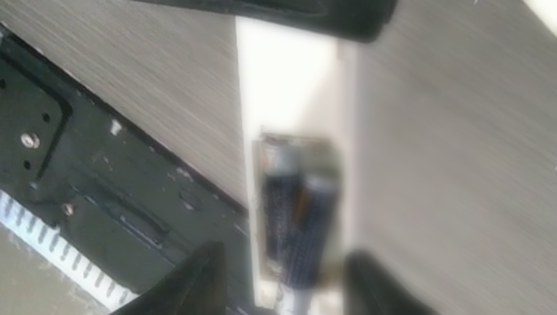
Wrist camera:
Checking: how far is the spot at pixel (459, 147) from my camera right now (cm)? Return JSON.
{"answer_cm": 31.7}
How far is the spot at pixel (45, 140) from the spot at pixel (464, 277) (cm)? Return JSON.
{"answer_cm": 28.5}
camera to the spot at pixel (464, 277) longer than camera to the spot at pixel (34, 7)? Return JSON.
{"answer": false}
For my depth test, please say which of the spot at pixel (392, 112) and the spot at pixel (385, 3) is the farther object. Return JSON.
{"answer": "spot at pixel (392, 112)"}
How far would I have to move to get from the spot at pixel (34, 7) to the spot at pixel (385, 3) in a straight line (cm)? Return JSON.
{"answer_cm": 33.4}
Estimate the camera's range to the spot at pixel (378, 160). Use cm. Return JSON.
{"answer_cm": 33.5}
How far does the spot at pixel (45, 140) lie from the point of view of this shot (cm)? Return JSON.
{"answer_cm": 40.5}
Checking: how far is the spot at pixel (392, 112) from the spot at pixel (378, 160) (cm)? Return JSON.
{"answer_cm": 2.8}
